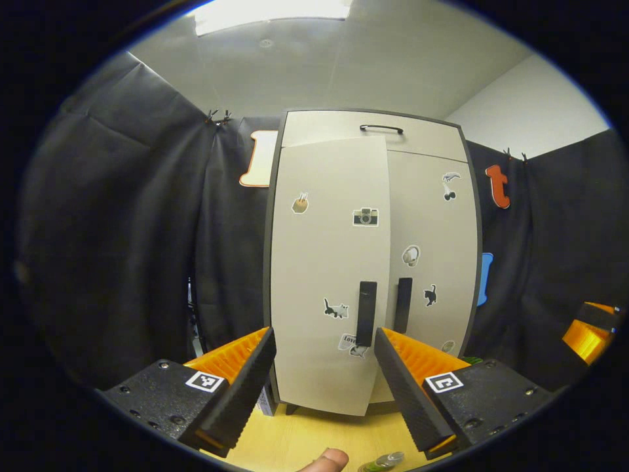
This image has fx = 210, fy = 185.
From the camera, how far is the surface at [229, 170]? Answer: 0.810 m, roughly.
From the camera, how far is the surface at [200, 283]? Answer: 0.738 m, roughly.
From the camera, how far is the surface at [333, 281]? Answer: 0.365 m, roughly.
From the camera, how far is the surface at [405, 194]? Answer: 0.390 m, roughly.
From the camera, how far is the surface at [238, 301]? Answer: 0.774 m, roughly.
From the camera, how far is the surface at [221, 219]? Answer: 0.791 m, roughly.
